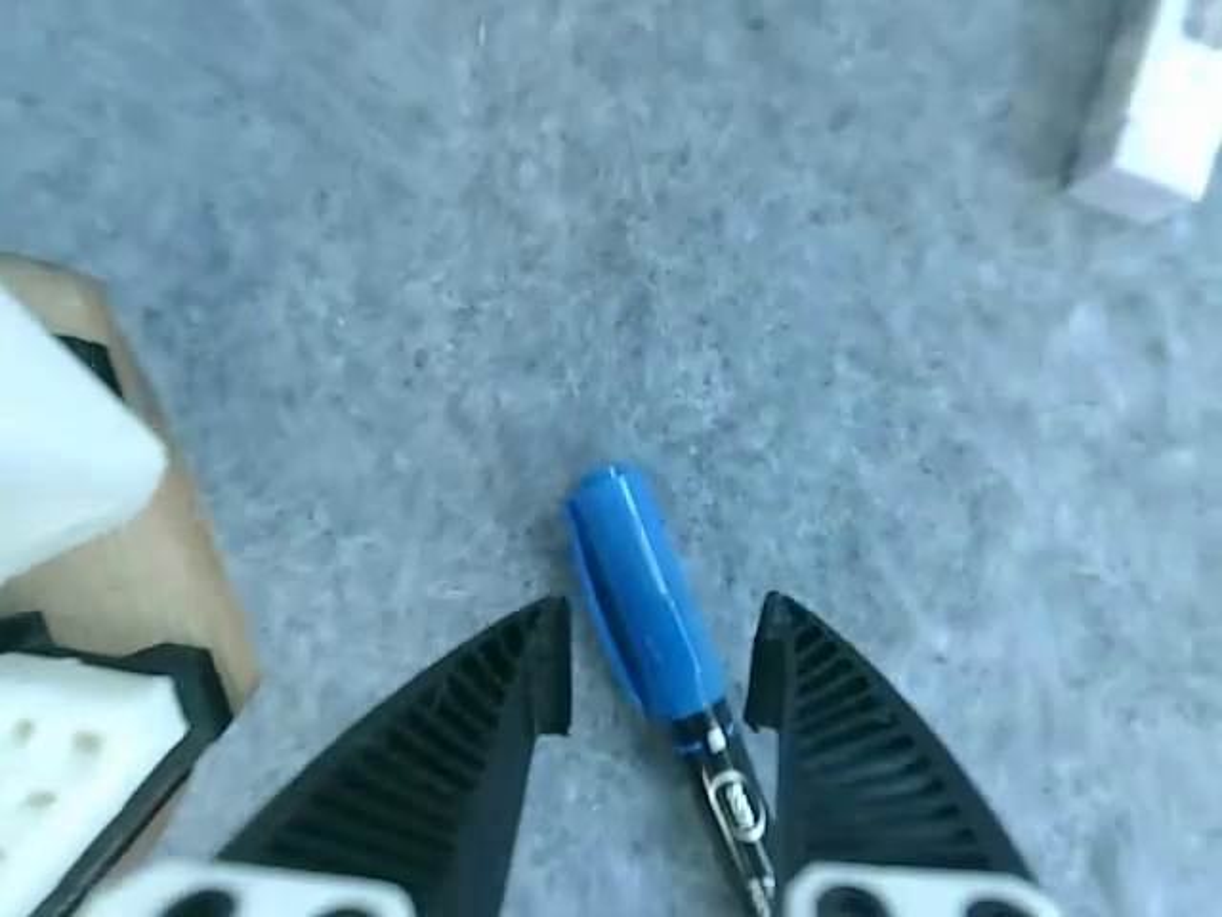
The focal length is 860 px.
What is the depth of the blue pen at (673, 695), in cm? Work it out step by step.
Real span ~ 1.5 cm
Edge pixels: (642, 709), (723, 675)
Apparent span = sqrt((723 - 642)**2 + (709 - 675)**2) = 88 px
Depth = focal length * real span / apparent span = 860 * 1.5 / 88 = 14.7 cm
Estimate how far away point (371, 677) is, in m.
0.155
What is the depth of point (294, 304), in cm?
15.8
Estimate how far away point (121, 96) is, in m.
0.159
